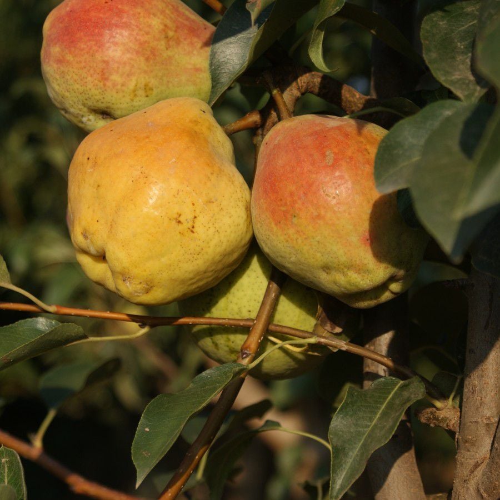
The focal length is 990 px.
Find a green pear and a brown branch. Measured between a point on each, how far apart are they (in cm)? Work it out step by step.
Green pear: pixel (246, 306), depth ≈ 51.2 cm
Brown branch: pixel (244, 123), depth ≈ 50.8 cm
Difference across the image ≈ 9.4 cm
Depth difference = 51.2 - 50.8 = 0.4 cm
Straight-line distance = √(difference across the image² + depth difference²) = √(9.4² + 0.4²) = 9.4 cm
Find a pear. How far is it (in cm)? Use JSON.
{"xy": [159, 204], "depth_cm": 44.7}
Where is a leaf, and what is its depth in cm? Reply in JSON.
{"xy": [175, 416], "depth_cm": 42.7}
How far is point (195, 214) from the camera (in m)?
0.453
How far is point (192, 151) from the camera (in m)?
0.459
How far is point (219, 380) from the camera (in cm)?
43.5
